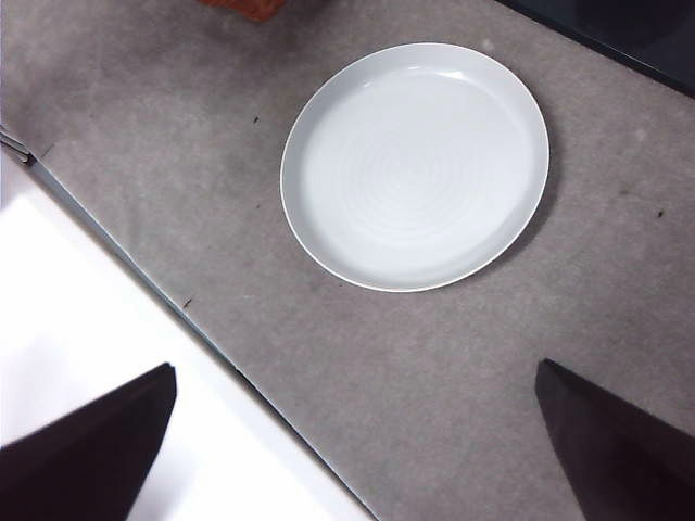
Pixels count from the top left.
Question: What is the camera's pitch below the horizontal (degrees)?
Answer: 68

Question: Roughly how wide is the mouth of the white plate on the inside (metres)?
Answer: 0.18

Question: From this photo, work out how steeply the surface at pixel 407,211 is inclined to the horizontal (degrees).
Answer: 1

